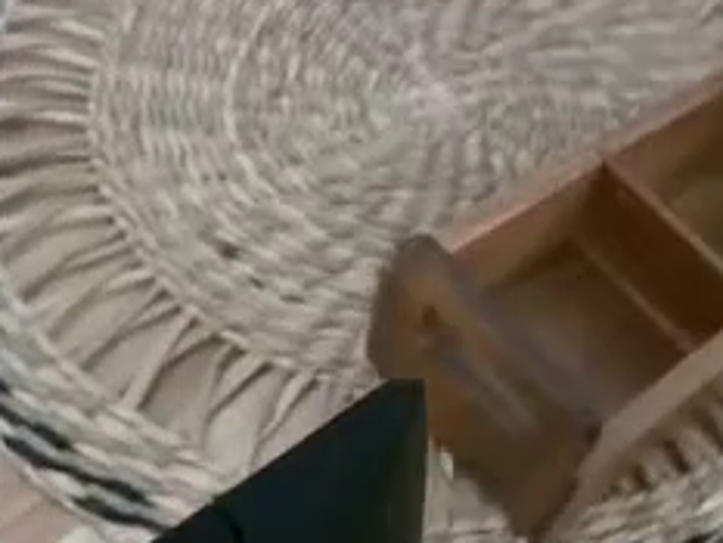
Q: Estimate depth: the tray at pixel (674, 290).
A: ~301 millimetres
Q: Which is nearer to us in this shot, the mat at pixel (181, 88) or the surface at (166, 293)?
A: The surface at (166, 293)
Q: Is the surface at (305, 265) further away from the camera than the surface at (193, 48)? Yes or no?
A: No
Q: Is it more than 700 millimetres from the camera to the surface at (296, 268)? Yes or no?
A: No
